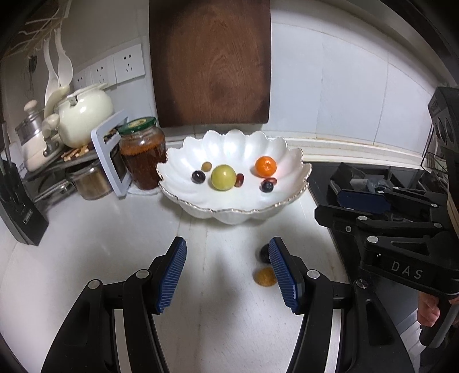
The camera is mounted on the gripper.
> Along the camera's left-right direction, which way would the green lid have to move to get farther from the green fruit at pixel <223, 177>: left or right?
left
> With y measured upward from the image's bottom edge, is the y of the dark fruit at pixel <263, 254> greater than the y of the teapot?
no
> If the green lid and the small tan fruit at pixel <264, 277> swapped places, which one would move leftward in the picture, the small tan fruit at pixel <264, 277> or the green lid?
the small tan fruit
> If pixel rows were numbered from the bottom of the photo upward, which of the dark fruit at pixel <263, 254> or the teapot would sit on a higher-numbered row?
the teapot
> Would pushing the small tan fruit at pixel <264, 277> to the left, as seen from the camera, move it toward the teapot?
yes
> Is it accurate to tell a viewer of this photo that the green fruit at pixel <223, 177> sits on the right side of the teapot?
yes
